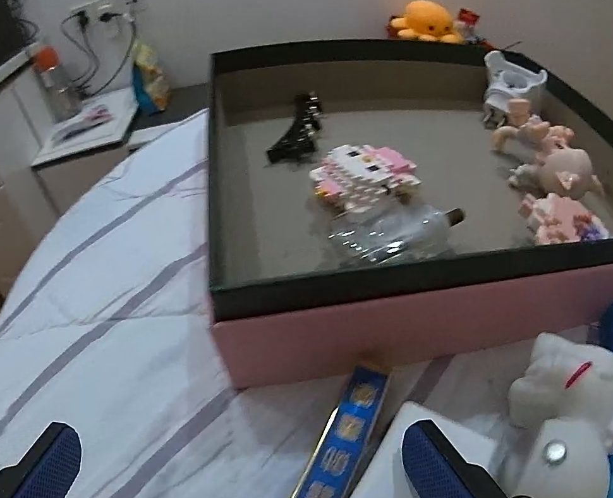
> Let me know how far beyond pixel <282, 452> pixel <380, 157> sits along the viewing direction.
[A] 17cm [B] 8cm
B
> Say the depth of pixel <534, 170>.
[A] 10cm [B] 5cm [C] 2cm [D] 22cm
D
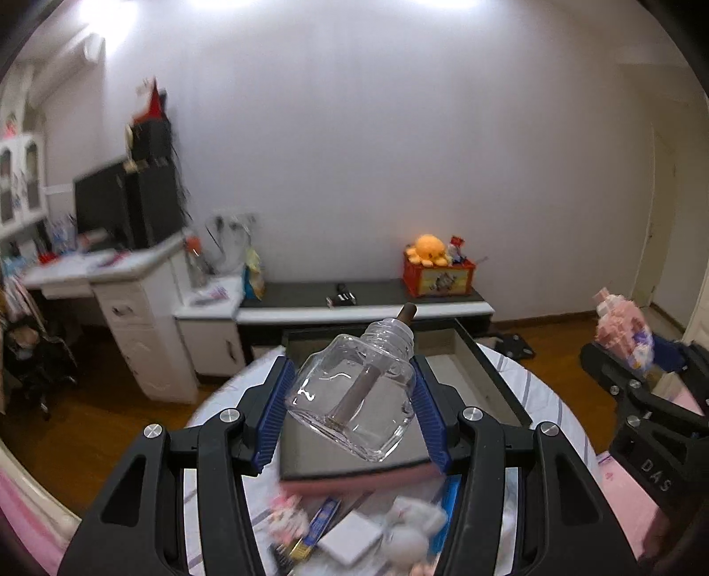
> Let me know how far beyond pixel <132, 286> pixel <421, 159> sits along the viewing direction.
[A] 87cm [B] 40cm
B
> Say the depth of pixel <293, 104>.
[A] 445cm [B] 214cm [C] 103cm
C
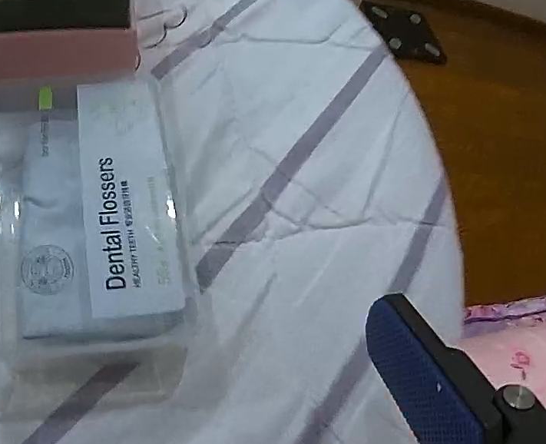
> Let me know how far beyond pixel <32, 294> pixel <278, 260> sits along the viewing direction.
[A] 9cm [B] 5cm
B
> Say the depth of pixel <287, 160>.
[A] 32cm [B] 18cm
B
